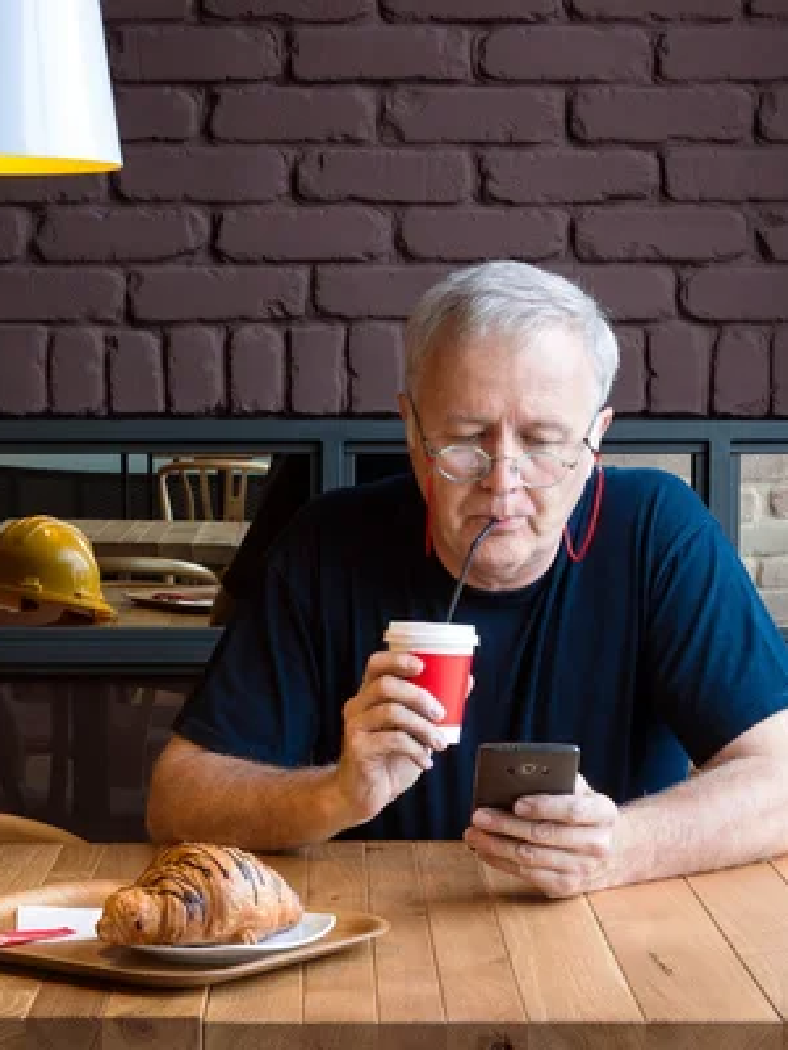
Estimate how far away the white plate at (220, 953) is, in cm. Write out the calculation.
Endpoints: (138, 956), (337, 916)
True span ≈ 18.3 cm
Span in the image = √((337 - 138)² + (956 - 916)²) = 203 px
Focal length ≈ 2250 px
Depth = focal length × true span / span in the image = 2250 × 18.3 / 203 = 202.8 cm
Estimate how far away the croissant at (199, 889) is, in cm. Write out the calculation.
Endpoints: (99, 919), (304, 911)
True span ≈ 18.8 cm
Span in the image = √((304 - 99)² + (919 - 911)²) = 205 px
Depth = focal length × true span / span in the image = 2250 × 18.8 / 205 = 206.3 cm
